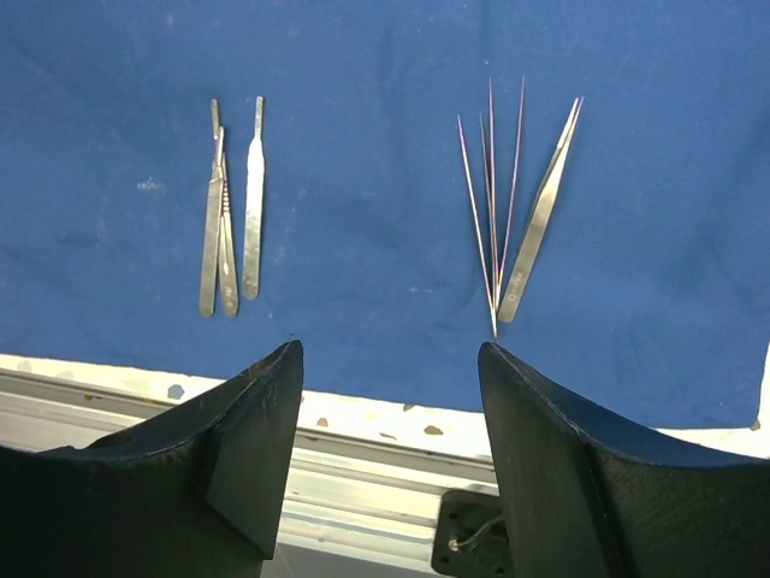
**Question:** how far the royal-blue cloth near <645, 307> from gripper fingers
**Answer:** 19.9 cm

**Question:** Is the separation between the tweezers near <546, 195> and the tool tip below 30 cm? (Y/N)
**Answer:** Y

